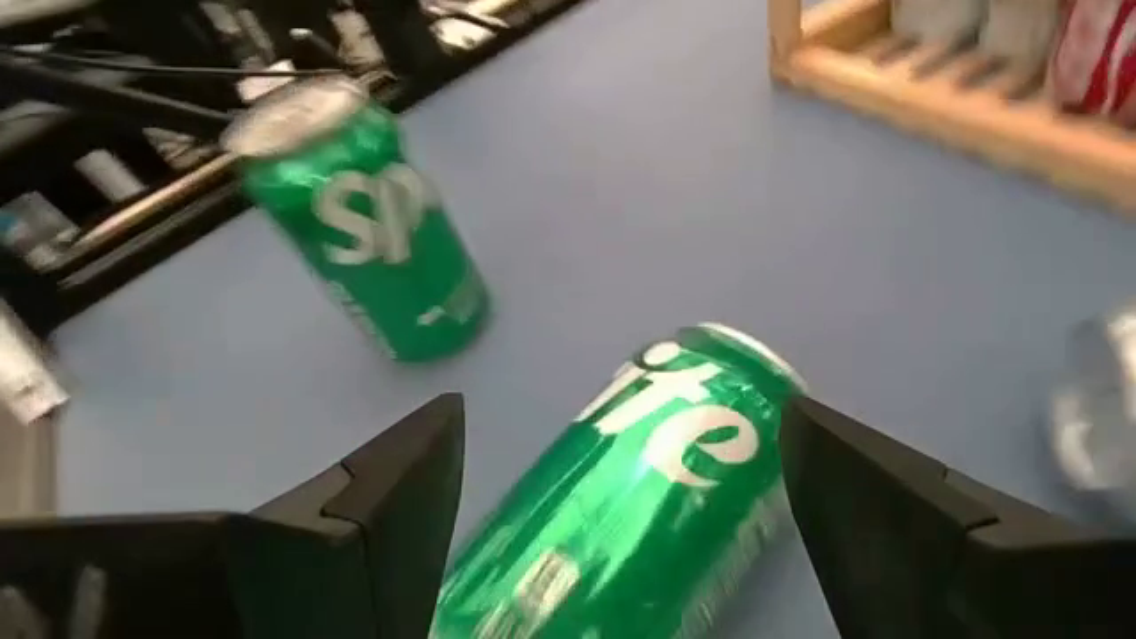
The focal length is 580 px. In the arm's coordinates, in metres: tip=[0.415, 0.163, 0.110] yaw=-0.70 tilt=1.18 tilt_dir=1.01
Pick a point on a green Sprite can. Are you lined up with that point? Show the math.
Green Sprite can: at (622, 540)
Going straight down, the gripper lands at: (678, 529)
Error right in the picture ≈ -0.014 m
Error up in the picture ≈ -0.002 m
Picture right, in the arm's axes = (cos(yaw), sin(yaw)) = (cos(-0.70), sin(-0.70)) = (0.765, -0.644)
Picture up, in the arm's axes = (-sin(yaw), cos(yaw)) = (0.644, 0.765)
Move = error right × picture right + error up × picture up = -0.014 × (0.765, -0.644) + (-0.002) × (0.644, 0.765) = (-0.012, 0.007) m
Goal = tip + move = (0.415, 0.163) + (-0.012, 0.007) = (0.403, 0.170) m
Distance to move = √((-0.012)² + 0.007²) = 0.014 m
Lined up (within 0.02 m)? 0.014 < 0.02, so yes
